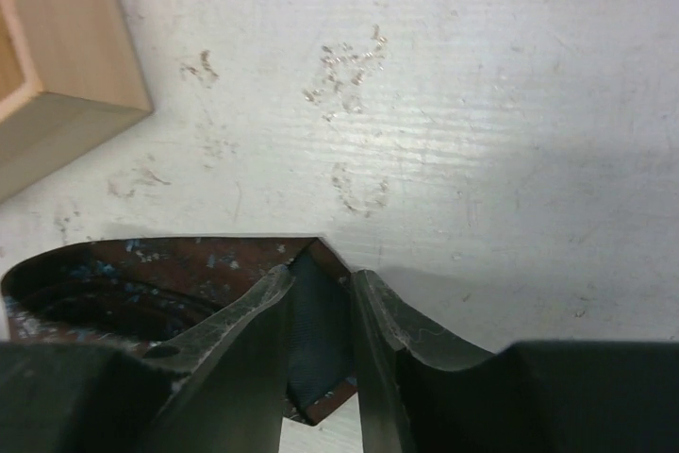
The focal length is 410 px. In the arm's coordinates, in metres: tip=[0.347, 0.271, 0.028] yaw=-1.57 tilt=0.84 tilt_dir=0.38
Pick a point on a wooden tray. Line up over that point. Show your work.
Wooden tray: at (40, 92)
Going straight down, the gripper lands at: (340, 266)
Error right in the image ~ -0.098 m
Error up in the image ~ 0.067 m
Image right, in the arm's axes = (cos(yaw), sin(yaw)) = (cos(-1.57), sin(-1.57)) = (0.001, -1.000)
Image up, in the arm's axes = (-sin(yaw), cos(yaw)) = (1.000, 0.001)
Move = error right * image right + error up * image up = -0.098 * (0.001, -1.000) + 0.067 * (1.000, 0.001) = (0.067, 0.098) m
Goal = tip + move = (0.347, 0.271) + (0.067, 0.098) = (0.414, 0.369) m
Distance to move = sqrt(0.067**2 + 0.098**2) = 0.119 m
Lined up before the move (within 0.02 m)? 0.119 >= 0.02, so no
